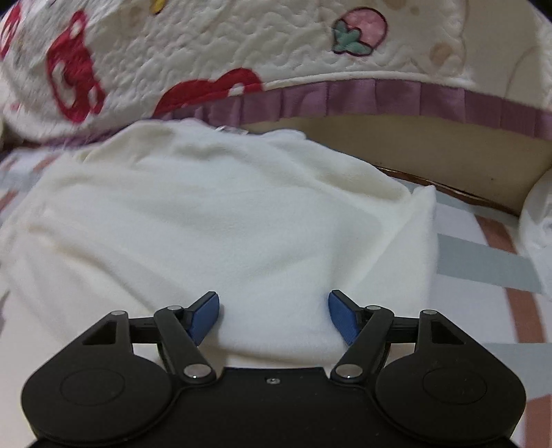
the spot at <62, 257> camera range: 18 centimetres.
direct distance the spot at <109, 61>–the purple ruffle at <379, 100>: 44 centimetres.
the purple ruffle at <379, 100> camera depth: 27 centimetres.
